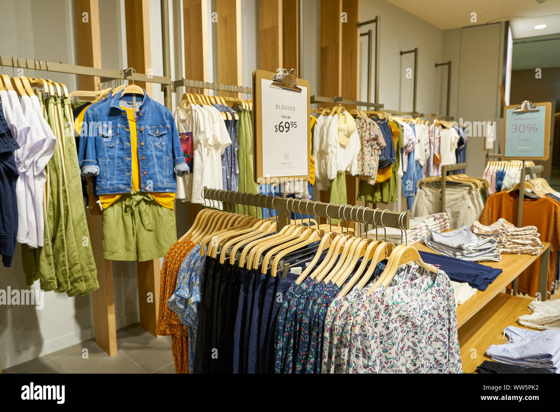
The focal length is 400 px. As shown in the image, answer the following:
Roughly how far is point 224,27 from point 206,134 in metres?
1.29

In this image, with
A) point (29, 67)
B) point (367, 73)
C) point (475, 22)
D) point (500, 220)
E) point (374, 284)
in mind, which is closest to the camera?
point (374, 284)

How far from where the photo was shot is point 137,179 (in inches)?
108

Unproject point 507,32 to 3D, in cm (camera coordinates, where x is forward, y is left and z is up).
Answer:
(692, -394, 301)

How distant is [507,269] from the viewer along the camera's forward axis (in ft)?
7.25

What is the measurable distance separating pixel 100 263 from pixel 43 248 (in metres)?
0.69

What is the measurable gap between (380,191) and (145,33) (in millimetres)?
3220

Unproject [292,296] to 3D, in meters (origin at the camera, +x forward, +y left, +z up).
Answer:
(1.25, -0.04, -0.28)

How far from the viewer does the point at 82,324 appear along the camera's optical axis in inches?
129

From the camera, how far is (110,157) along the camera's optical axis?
2.60 meters

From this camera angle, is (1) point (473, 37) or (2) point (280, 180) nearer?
(2) point (280, 180)

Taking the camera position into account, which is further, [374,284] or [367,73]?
[367,73]

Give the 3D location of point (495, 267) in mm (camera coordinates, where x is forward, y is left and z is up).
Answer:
(2238, -1204, -344)

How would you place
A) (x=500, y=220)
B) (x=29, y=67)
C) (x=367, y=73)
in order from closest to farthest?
(x=29, y=67) → (x=500, y=220) → (x=367, y=73)

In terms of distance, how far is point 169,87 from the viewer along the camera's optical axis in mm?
3053

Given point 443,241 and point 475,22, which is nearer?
point 443,241

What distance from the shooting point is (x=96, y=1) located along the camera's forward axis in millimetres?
2770

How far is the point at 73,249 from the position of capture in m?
2.44

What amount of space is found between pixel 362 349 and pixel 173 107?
313 cm

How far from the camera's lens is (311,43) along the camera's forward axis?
16.1 ft

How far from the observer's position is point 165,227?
9.44ft

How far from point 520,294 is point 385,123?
2.32 meters

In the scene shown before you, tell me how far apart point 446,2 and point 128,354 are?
254 inches
